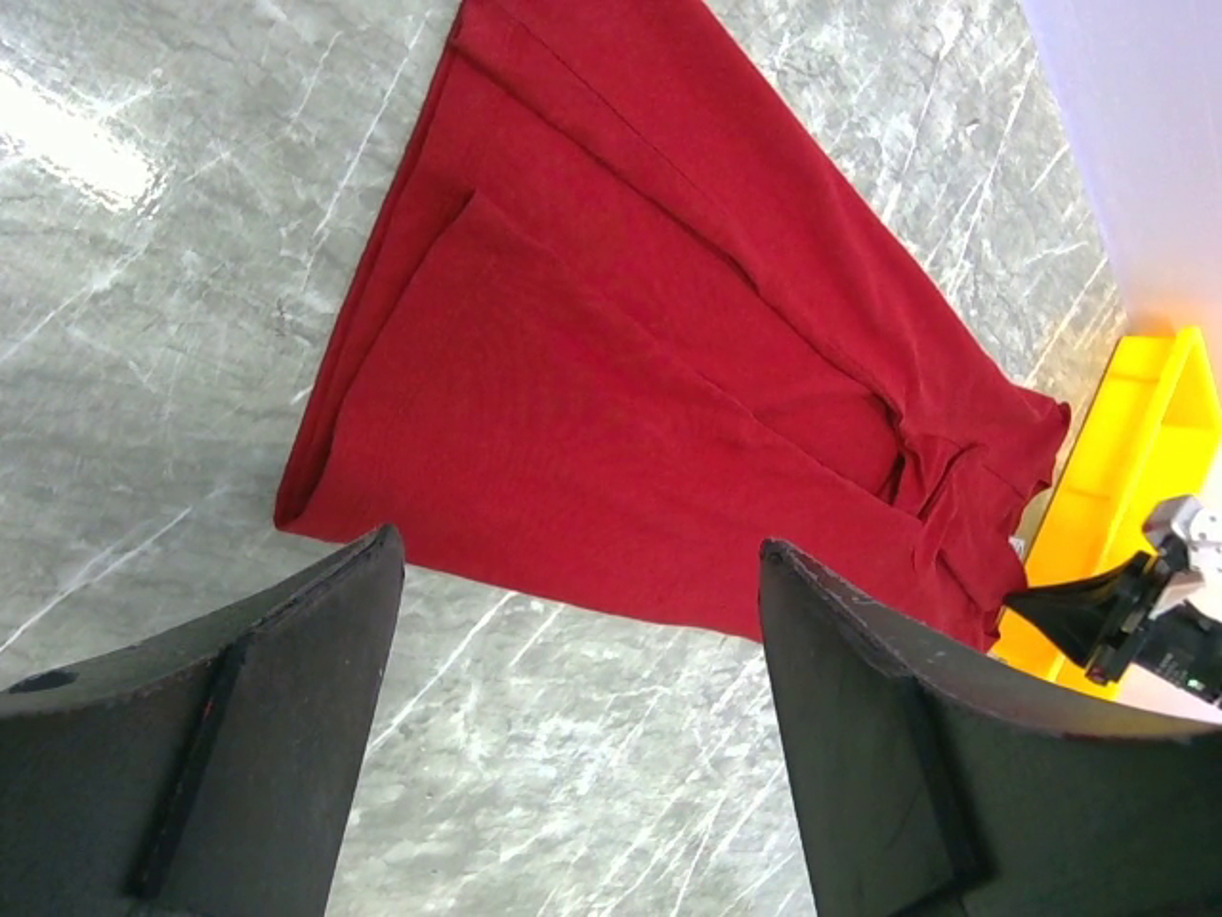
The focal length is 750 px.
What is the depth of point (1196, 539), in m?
0.503
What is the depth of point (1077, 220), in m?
0.622
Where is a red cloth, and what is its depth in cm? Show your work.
Pixel: (638, 348)
Opposite edges: (632, 615), (769, 88)
Size in the image = sqrt((769 - 632)**2 + (615 - 88)**2) = 545 px
Actual size ~ 26.7 cm
Distance from the camera = focal length * actual size / size in the image = 750 * 26.7 / 545 = 36.7 cm
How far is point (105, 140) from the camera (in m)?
0.214
